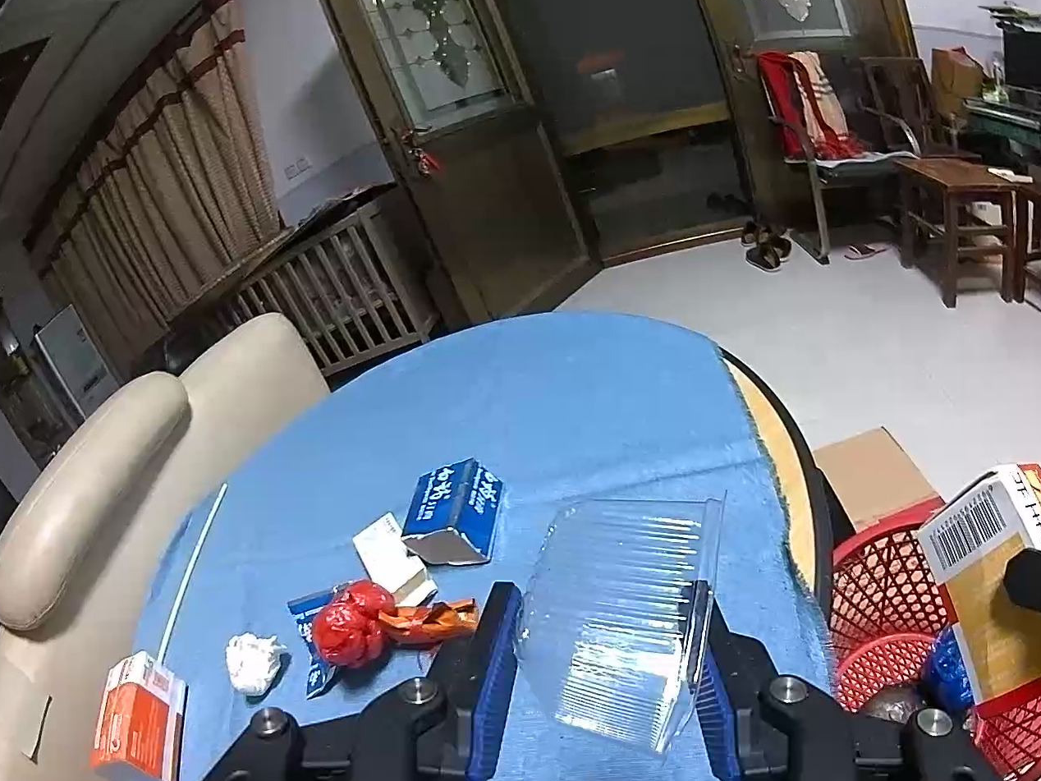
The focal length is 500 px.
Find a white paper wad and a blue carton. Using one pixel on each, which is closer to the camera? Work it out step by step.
White paper wad: pixel (254, 662), depth ~ 33.7 cm
Blue carton: pixel (456, 511), depth ~ 38.7 cm
Depths: 33.7 < 38.7
Closer: white paper wad
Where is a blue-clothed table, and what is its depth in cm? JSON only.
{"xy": [562, 413], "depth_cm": 51.7}
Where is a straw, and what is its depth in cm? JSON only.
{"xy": [190, 569], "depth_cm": 53.2}
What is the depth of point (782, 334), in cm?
157.2
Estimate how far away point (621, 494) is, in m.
0.404
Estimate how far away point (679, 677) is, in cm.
10.0
